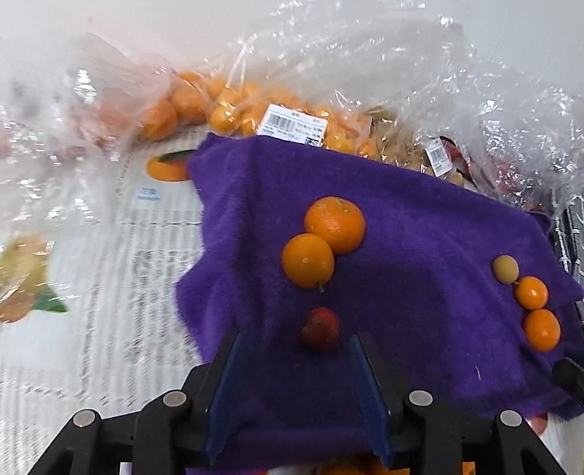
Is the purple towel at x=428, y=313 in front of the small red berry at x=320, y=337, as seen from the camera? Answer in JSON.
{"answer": false}
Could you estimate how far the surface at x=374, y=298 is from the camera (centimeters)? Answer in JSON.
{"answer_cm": 20.5}
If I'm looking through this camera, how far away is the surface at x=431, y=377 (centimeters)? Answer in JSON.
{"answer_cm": 17.6}
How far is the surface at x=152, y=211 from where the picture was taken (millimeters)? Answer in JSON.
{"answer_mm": 211}
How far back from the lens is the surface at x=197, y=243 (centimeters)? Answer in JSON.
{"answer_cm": 20.4}
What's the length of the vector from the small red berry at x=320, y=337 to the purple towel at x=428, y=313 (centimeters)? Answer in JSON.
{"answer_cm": 9.6}
